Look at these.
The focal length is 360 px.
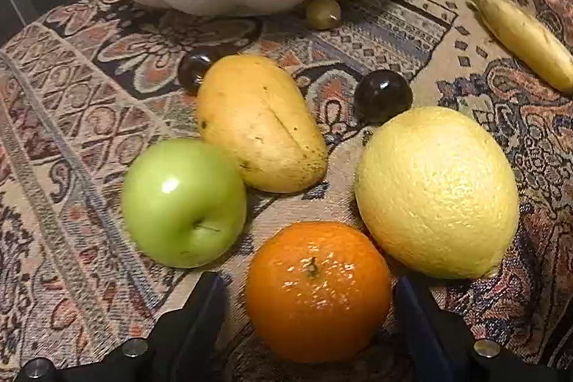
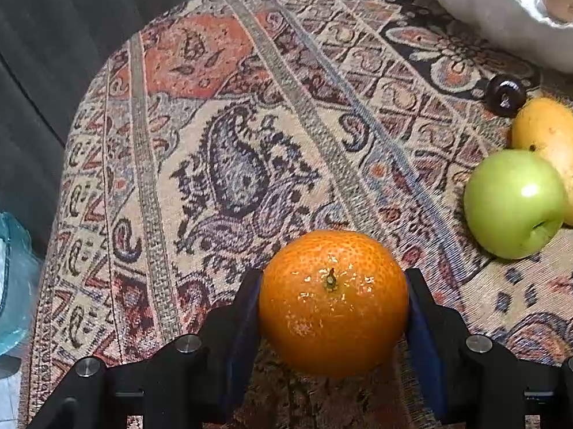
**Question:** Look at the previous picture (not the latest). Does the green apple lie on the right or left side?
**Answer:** Left.

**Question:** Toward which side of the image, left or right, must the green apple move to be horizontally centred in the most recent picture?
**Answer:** Left.

